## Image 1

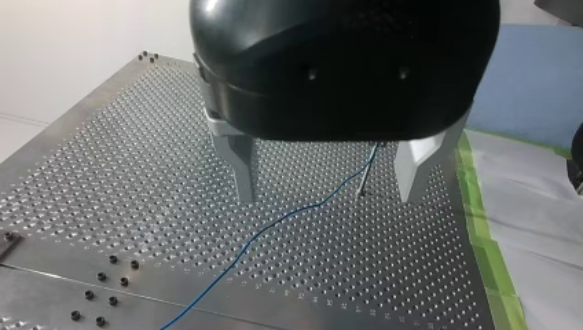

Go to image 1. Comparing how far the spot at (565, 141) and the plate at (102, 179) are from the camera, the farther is the spot at (565, 141).
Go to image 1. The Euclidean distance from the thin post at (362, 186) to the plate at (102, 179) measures 45 cm.
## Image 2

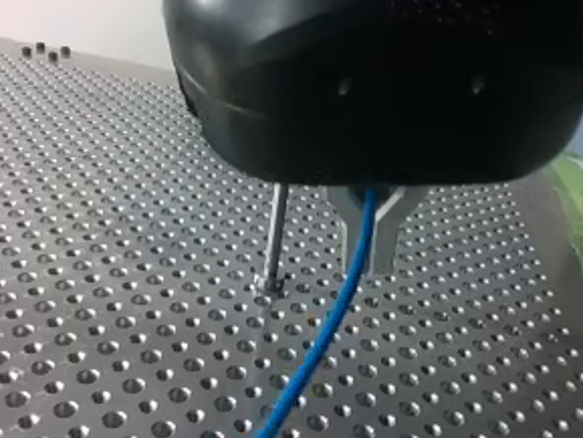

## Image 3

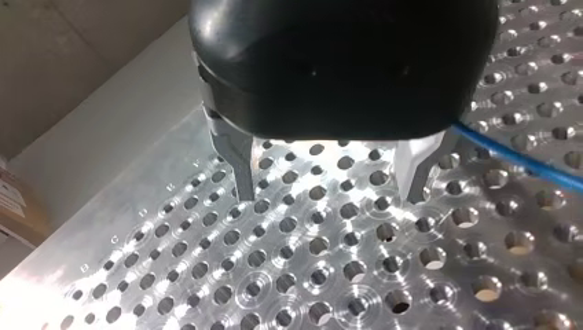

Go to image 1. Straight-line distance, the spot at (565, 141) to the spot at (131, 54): 151 cm.
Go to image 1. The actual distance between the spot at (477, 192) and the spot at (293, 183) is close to 38 cm.
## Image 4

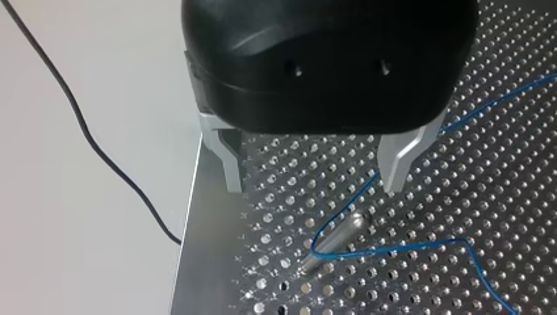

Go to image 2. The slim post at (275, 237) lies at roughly 33 cm from the camera.
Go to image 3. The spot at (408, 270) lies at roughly 15 cm from the camera.
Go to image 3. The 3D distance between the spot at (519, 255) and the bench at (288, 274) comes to 8 cm.
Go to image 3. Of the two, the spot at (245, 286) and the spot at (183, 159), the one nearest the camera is the spot at (245, 286).
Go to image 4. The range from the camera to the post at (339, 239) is 25 cm.
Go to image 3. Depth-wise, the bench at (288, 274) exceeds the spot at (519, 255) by 3 cm.
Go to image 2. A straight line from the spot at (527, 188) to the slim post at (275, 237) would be 31 cm long.
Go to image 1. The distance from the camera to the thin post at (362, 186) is 77 cm.
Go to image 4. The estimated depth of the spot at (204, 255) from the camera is 35 cm.
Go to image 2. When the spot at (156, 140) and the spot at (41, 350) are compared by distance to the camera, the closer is the spot at (41, 350).
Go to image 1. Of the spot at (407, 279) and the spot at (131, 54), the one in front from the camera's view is the spot at (407, 279).
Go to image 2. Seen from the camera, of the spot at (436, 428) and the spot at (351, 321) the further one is the spot at (351, 321).
